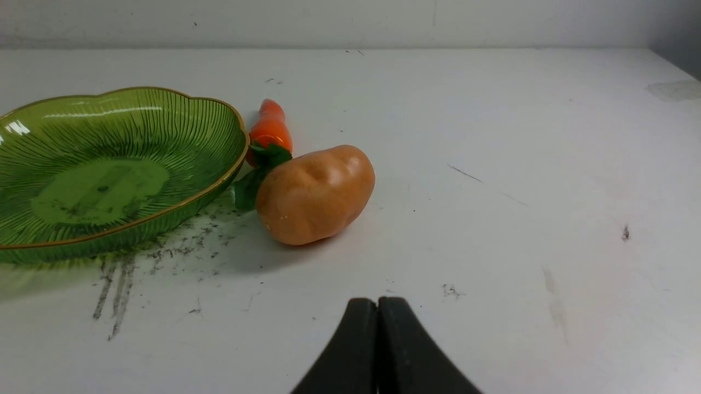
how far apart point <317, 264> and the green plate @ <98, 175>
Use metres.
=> Approximately 0.230 metres.
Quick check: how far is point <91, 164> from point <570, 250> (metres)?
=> Approximately 0.412 metres.
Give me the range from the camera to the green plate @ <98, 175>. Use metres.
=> Approximately 0.438 metres.
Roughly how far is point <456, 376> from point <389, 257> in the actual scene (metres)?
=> Approximately 0.272 metres.
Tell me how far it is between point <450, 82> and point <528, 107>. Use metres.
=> Approximately 0.108 metres.
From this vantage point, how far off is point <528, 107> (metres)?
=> Approximately 0.567 metres.
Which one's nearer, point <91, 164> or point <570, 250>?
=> Point <570, 250>.
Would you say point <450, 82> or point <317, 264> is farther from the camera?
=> Point <450, 82>.
